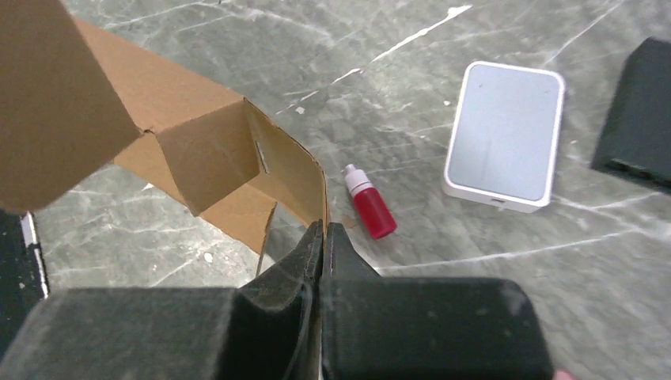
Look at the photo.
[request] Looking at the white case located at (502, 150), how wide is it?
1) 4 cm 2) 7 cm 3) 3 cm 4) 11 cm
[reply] 2
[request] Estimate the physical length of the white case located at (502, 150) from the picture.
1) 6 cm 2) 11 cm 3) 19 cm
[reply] 2
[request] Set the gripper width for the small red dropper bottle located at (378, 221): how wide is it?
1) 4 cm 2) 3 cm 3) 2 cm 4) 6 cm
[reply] 3
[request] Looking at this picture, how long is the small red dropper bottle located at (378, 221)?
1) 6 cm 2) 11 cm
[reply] 1
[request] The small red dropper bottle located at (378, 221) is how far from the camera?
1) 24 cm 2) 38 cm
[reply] 1
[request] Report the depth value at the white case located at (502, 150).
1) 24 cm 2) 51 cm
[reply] 1
